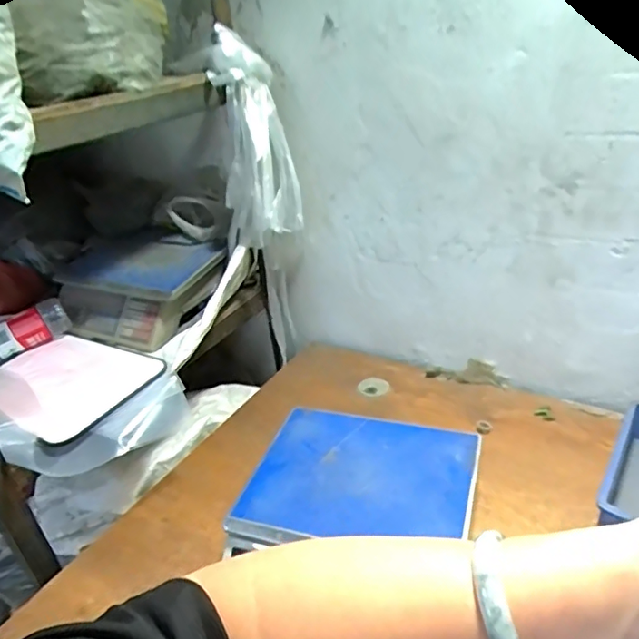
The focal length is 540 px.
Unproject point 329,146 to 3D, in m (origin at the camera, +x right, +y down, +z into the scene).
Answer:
(0.017, -0.308, 0.961)

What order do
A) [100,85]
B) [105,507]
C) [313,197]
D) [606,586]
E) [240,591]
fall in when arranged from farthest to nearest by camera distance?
[313,197]
[105,507]
[100,85]
[240,591]
[606,586]

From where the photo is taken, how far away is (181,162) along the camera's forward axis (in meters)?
1.12

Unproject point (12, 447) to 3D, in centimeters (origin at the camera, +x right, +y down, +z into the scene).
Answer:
(-38.6, 16.0, 67.7)

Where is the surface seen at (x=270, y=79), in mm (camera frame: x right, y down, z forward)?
(-84, -413, 927)

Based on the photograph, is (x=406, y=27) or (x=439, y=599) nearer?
(x=439, y=599)

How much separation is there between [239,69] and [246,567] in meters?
0.81

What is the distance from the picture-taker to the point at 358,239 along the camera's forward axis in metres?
1.04

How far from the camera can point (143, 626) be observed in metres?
0.23

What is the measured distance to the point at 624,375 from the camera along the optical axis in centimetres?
84.8

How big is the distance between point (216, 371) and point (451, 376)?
0.57 metres

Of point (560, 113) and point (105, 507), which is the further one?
point (105, 507)

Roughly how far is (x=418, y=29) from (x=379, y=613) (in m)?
0.83

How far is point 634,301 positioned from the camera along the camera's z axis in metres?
0.81

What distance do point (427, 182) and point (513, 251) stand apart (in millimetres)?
182

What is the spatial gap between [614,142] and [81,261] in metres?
0.90

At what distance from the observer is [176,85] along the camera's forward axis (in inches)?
32.23

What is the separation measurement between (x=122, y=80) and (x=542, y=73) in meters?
0.58

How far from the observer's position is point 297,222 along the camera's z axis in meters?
0.97

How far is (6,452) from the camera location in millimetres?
675

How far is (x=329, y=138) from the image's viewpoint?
957 mm

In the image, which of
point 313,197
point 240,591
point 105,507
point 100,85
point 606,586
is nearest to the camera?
point 606,586

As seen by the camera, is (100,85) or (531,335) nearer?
(100,85)
